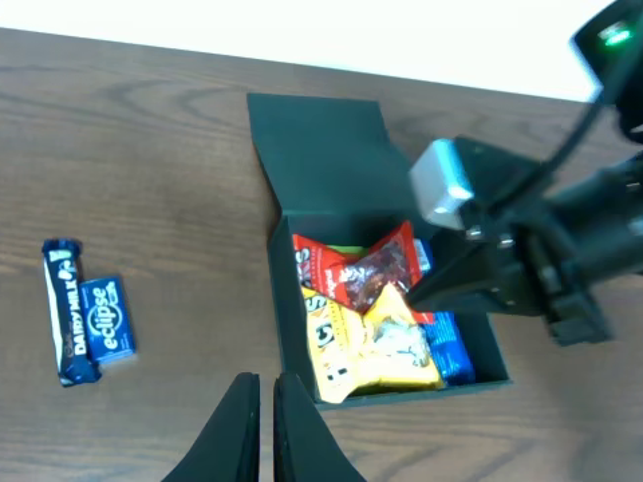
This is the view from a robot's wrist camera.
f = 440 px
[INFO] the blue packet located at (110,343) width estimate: 36mm
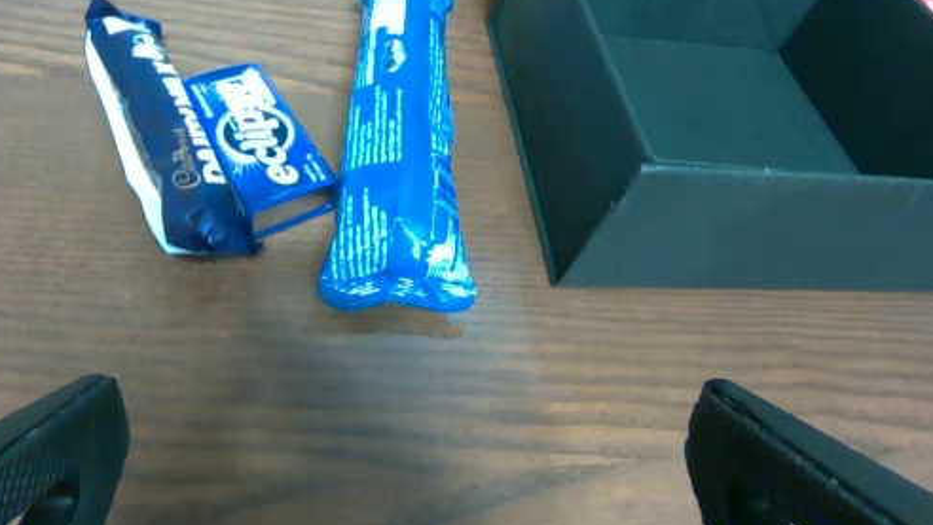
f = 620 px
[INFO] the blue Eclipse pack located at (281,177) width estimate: 36mm
